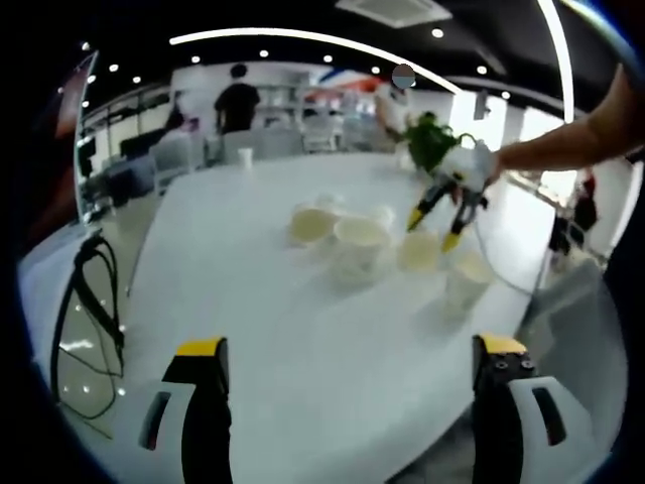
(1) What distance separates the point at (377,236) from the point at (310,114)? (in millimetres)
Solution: 5311 millimetres.
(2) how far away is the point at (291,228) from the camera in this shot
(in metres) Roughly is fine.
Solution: 0.39 metres.
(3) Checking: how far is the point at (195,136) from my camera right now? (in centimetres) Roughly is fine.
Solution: 208 centimetres.
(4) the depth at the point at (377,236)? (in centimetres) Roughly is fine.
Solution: 31 centimetres.
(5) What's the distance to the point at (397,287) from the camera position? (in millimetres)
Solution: 328 millimetres.
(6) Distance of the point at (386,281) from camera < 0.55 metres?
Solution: Yes.
